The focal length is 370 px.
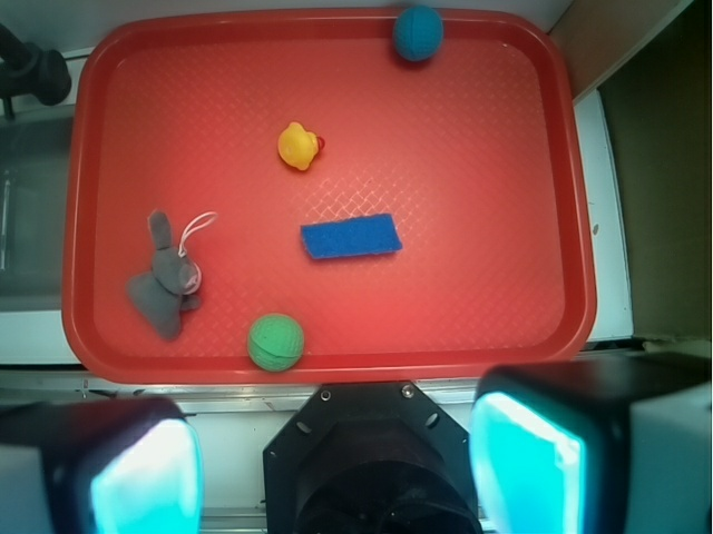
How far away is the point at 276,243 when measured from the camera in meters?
0.32

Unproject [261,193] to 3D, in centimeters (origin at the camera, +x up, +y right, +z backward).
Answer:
(6.9, -6.7, -31.7)

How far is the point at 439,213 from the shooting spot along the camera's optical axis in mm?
319

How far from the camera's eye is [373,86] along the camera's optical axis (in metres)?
0.33

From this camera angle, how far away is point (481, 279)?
1.039 ft

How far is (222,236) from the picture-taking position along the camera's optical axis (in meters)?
0.31

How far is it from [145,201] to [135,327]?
0.11 meters

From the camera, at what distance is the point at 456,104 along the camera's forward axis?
326 millimetres

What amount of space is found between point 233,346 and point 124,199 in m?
0.16

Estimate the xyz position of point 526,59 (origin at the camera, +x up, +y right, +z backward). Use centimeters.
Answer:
(20.2, 17.8, -33.2)

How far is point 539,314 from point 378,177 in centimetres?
18.6

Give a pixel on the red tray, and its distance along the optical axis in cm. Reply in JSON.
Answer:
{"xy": [535, 323], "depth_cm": 31.6}

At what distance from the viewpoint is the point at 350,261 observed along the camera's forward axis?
1.035 ft

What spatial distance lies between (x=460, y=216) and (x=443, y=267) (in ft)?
0.16

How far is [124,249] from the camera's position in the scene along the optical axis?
1.021ft
